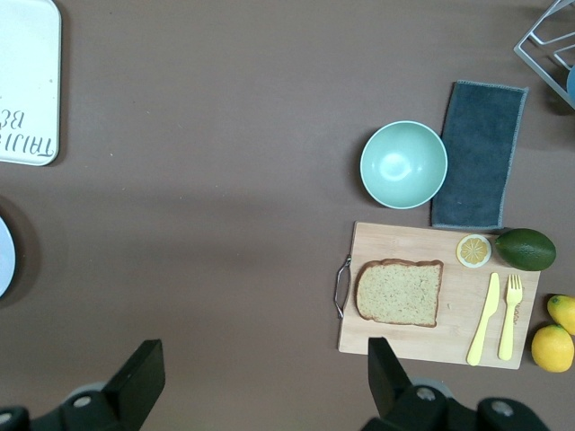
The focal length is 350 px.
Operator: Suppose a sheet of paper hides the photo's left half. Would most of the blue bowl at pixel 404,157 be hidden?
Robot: no
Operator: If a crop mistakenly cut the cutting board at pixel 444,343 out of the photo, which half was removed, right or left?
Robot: right
